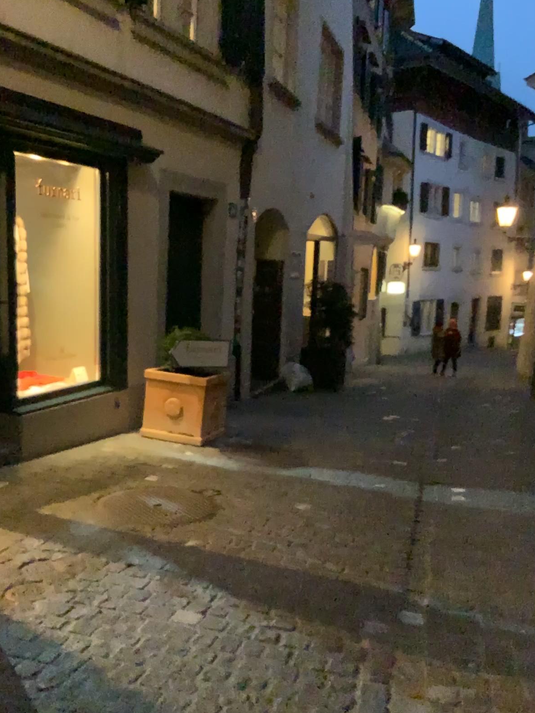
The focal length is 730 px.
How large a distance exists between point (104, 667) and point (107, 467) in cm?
251

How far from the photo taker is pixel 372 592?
318 cm

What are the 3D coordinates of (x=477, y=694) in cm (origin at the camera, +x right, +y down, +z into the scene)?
(70, 113, 241)

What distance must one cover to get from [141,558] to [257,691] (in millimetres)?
1161

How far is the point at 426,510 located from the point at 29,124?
3.49 metres

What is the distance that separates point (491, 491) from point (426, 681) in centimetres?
257

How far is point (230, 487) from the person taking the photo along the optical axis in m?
4.64

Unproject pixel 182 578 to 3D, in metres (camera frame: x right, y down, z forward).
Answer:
(-0.37, 0.98, 3.19)

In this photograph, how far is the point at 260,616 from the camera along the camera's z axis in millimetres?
2900

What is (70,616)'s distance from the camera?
108 inches

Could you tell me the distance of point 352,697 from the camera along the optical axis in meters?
2.37

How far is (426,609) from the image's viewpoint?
305 cm

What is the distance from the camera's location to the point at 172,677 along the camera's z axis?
2403mm

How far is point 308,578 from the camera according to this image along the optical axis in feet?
10.8

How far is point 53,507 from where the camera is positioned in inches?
157

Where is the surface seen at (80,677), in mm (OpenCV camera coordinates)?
(-603, 1036, 2351)
